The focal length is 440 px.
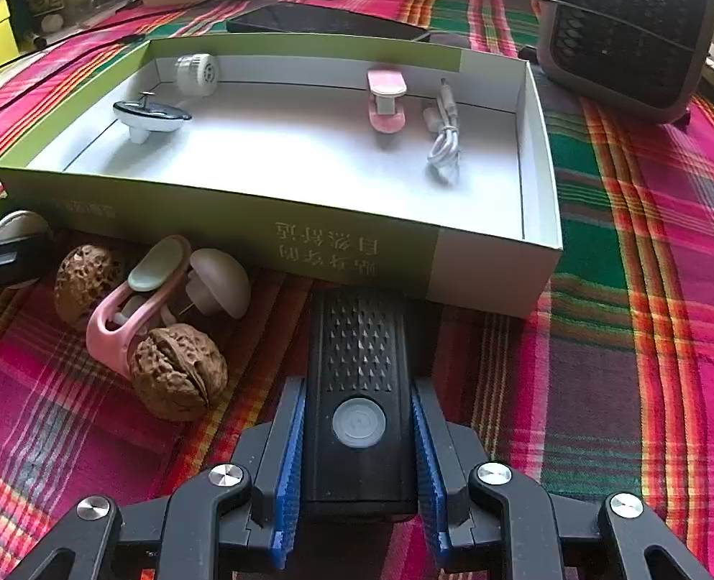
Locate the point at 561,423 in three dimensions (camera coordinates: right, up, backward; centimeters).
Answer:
(6.5, -4.3, -12.6)

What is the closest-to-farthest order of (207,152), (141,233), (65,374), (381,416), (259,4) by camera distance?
(381,416), (65,374), (141,233), (207,152), (259,4)

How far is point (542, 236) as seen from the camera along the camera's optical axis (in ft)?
0.47

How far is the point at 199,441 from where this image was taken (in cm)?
12.3

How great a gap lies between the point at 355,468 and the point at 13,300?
0.546ft

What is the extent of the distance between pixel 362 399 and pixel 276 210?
6.3 centimetres

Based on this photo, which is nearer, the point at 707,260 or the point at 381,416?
the point at 381,416

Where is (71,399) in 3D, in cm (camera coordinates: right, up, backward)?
(-9.9, -3.9, -12.8)

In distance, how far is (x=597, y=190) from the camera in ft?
0.64

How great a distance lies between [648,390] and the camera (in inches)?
5.14

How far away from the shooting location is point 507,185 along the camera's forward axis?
0.629 ft

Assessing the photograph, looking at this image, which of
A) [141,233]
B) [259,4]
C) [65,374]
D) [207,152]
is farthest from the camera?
[259,4]

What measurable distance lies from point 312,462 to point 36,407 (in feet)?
0.35

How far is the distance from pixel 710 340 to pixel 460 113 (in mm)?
174

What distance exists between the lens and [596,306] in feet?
0.50

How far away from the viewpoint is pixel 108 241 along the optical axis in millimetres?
172

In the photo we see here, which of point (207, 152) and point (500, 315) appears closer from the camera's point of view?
point (500, 315)

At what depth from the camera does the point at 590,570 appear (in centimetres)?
6.4

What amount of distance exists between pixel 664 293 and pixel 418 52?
0.18 m

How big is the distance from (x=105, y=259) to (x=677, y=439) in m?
0.21

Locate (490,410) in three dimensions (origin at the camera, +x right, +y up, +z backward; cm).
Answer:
(4.1, -3.8, -13.0)

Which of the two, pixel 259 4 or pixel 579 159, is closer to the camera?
pixel 579 159

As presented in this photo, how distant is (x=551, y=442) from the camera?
122mm
